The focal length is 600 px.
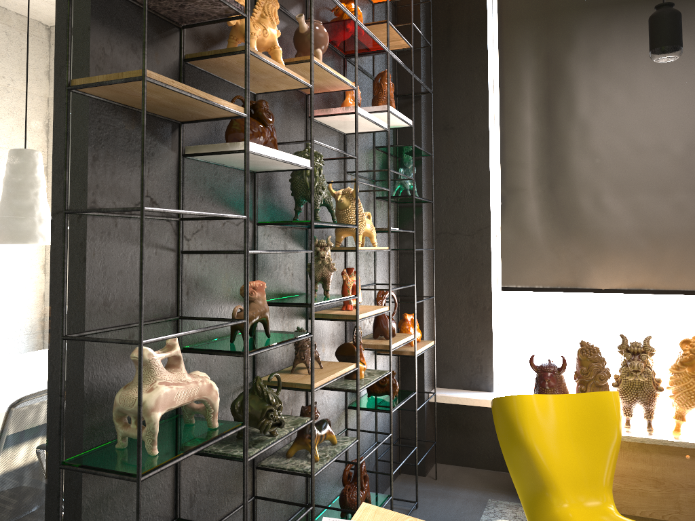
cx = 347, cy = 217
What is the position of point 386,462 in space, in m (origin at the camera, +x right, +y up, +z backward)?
(0.25, -1.56, -3.82)

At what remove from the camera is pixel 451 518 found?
3.59m

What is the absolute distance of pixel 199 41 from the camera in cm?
221

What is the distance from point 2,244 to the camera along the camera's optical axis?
1521 mm

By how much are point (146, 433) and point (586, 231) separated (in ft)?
11.1

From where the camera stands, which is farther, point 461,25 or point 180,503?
point 461,25

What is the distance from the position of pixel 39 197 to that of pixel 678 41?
7.90ft

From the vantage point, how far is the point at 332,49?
335cm

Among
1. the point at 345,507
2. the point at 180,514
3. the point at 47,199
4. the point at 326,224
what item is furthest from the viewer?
the point at 345,507

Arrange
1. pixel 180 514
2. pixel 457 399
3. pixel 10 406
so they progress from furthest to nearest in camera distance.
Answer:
pixel 457 399, pixel 180 514, pixel 10 406

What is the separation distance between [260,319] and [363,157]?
5.81 feet

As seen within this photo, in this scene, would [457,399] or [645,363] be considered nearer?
[645,363]

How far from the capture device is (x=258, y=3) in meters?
2.33

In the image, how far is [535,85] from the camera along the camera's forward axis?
438cm

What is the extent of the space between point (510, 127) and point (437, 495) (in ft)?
8.56

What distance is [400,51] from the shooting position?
176 inches

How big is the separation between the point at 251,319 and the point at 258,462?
76 centimetres

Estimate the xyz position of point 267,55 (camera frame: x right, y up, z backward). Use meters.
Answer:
(-0.36, 0.72, -2.66)

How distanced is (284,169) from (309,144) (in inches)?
9.4

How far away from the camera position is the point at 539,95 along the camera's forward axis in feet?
14.4

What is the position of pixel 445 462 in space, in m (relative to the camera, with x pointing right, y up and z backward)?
(0.73, -1.84, -4.49)

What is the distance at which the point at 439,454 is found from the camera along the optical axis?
178 inches

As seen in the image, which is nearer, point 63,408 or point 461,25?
point 63,408
